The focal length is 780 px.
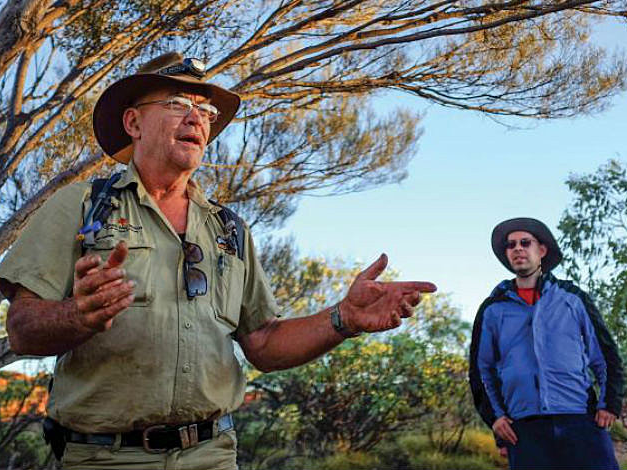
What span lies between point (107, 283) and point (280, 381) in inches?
346

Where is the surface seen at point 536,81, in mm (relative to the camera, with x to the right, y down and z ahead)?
(2107, -1451, 7387)

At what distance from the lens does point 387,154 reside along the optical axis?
10.2 m

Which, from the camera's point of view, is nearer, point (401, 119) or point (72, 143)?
point (72, 143)

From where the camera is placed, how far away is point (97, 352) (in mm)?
2069

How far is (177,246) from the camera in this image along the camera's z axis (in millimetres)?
2265

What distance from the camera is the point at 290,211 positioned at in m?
10.2

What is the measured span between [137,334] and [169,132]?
687 millimetres

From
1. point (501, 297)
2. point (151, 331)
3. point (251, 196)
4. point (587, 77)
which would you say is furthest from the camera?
point (251, 196)

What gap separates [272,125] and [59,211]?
23.9 feet

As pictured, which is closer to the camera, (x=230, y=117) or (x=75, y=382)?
(x=75, y=382)

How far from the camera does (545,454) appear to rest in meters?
4.13

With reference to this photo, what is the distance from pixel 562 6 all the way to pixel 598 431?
11.4ft

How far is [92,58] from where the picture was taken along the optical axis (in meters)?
7.22

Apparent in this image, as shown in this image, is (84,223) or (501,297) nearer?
(84,223)

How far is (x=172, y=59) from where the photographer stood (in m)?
2.67

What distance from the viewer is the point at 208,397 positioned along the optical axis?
2.12 m

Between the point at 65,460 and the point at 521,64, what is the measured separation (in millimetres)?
6182

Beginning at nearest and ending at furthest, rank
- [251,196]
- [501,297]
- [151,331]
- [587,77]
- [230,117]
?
[151,331]
[230,117]
[501,297]
[587,77]
[251,196]

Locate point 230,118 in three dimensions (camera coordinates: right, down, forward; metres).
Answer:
(-0.31, -0.43, 2.88)

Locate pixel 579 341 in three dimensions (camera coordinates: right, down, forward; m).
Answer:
(1.50, 0.60, 4.42)

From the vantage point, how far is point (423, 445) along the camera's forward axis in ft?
32.9

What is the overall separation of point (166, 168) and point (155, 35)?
195 inches
